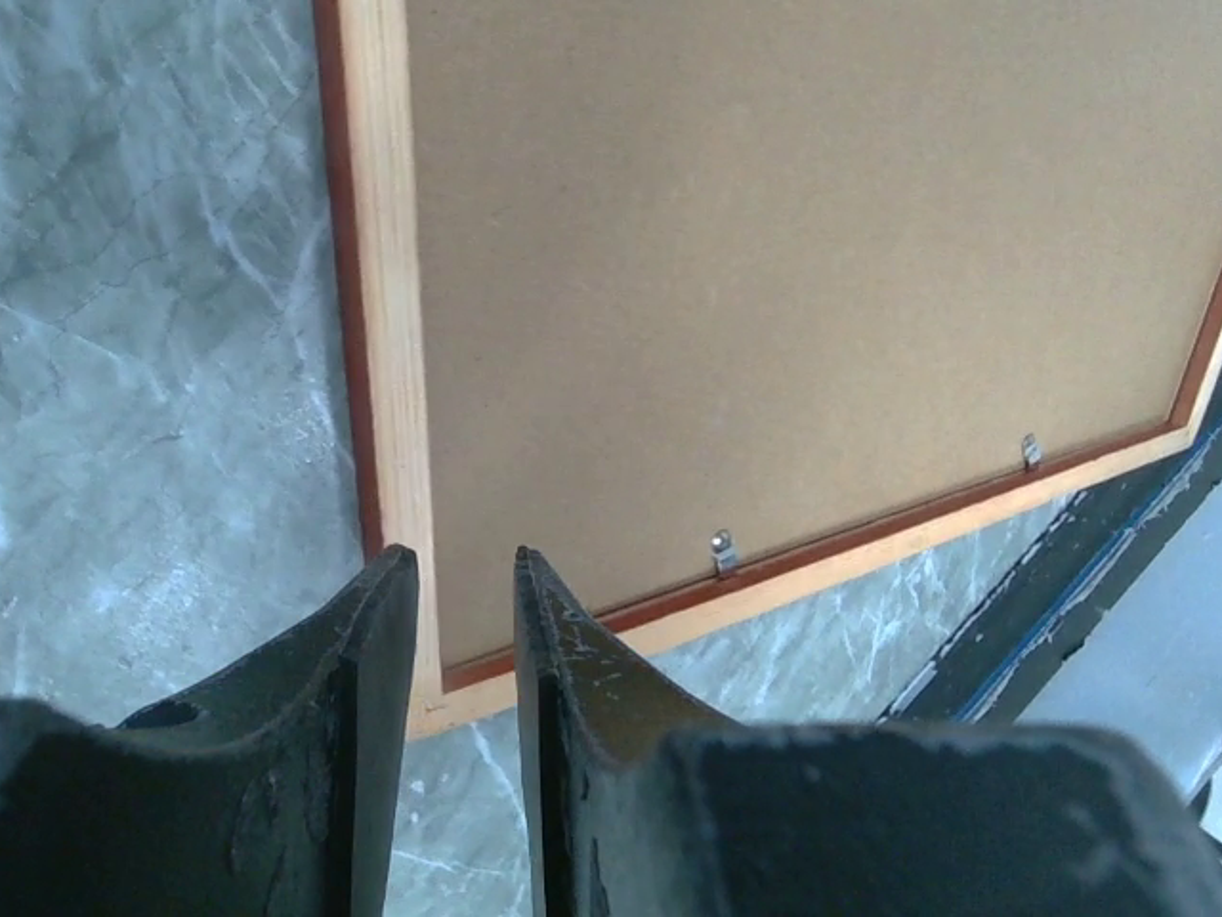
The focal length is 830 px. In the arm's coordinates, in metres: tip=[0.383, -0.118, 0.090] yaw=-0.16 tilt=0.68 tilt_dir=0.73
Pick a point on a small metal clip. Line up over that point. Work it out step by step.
Small metal clip: pixel (726, 558)
Where the gripper would land: (338, 432)
Offset right in the image ≈ 0.136 m
Offset up in the image ≈ -0.067 m
Image right, in the arm's axes = (cos(yaw), sin(yaw)) = (cos(-0.16), sin(-0.16)) = (0.987, -0.159)
Image up, in the arm's axes = (-sin(yaw), cos(yaw)) = (0.159, 0.987)
Move = offset right × image right + offset up × image up = 0.136 × (0.987, -0.159) + (-0.067) × (0.159, 0.987) = (0.124, -0.088) m
Goal = tip + move = (0.383, -0.118) + (0.124, -0.088) = (0.507, -0.206) m
Length of the move = √(0.124² + (-0.088)²) = 0.152 m
Lined up before the move (within 0.02 m)? 0.152 ≥ 0.02, so no
